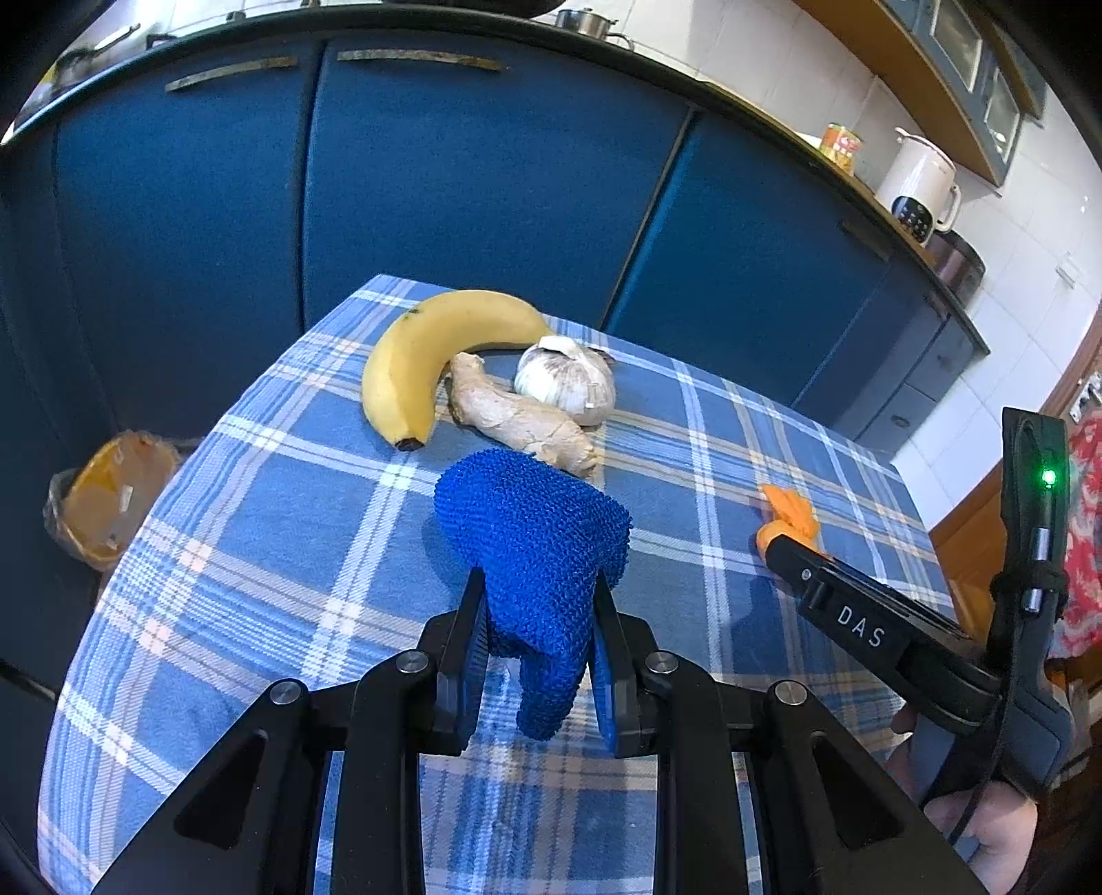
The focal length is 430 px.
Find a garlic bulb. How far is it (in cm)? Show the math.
Position in the image: (564, 374)
Endpoints: (522, 354), (614, 401)
Apparent size = sqrt((614 - 522)^2 + (401 - 354)^2) = 103 px
Actual size: about 5.4 cm
Depth = focal length * actual size / apparent size = 430 * 5.4 / 103 = 22.5 cm
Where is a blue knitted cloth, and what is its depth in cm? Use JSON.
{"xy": [541, 533], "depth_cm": 10.7}
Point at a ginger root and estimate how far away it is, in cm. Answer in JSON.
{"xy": [525, 424], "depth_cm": 19.3}
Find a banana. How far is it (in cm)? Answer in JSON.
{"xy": [407, 361], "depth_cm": 18.5}
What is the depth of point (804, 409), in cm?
76.3
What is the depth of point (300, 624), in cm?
12.4
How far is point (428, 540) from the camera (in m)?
0.16
